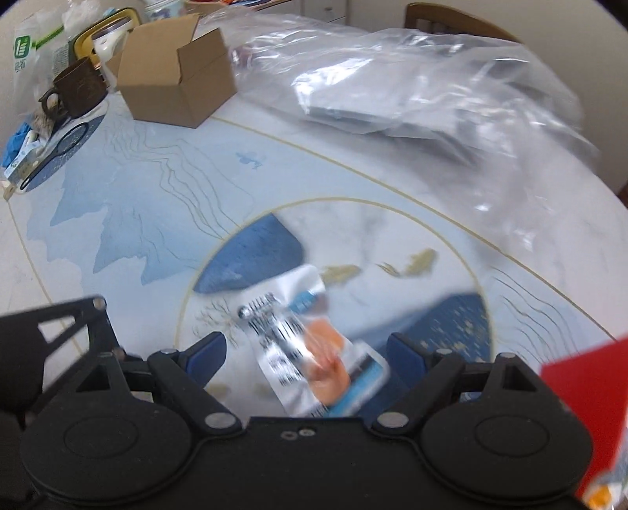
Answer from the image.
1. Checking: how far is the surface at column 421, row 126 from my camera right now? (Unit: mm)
Approximately 207 millimetres.
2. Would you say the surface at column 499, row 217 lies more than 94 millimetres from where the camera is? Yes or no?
Yes.
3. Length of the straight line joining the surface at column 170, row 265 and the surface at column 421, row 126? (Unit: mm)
Approximately 241 millimetres.
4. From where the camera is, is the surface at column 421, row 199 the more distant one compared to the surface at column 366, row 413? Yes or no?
Yes.
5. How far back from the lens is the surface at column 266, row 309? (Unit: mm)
Approximately 202 millimetres.
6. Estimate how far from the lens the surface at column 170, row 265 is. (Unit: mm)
Approximately 228 millimetres.
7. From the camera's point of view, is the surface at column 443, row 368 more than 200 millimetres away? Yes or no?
No.
